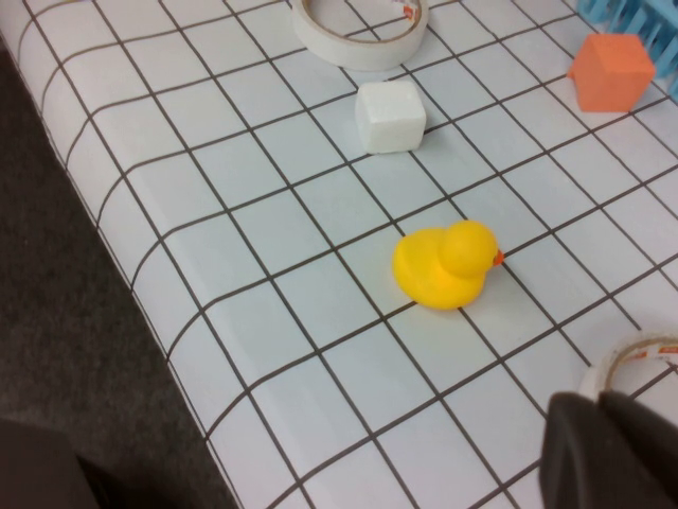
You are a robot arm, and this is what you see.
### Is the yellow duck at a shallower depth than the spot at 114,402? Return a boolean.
True

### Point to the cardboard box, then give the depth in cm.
No cardboard box in this image.

